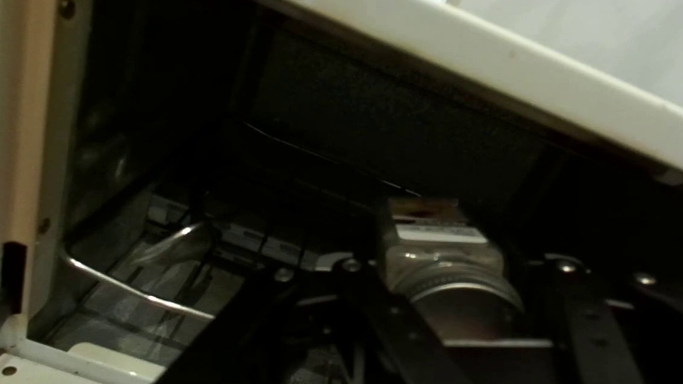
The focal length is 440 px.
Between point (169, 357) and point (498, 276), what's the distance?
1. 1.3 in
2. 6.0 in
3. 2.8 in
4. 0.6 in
2
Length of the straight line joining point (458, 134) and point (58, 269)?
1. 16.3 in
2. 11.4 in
2
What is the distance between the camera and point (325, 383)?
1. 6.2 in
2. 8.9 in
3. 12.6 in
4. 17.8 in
2
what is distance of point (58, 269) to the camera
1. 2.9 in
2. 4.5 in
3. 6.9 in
3
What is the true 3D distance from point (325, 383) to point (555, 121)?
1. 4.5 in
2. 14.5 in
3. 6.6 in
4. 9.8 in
3
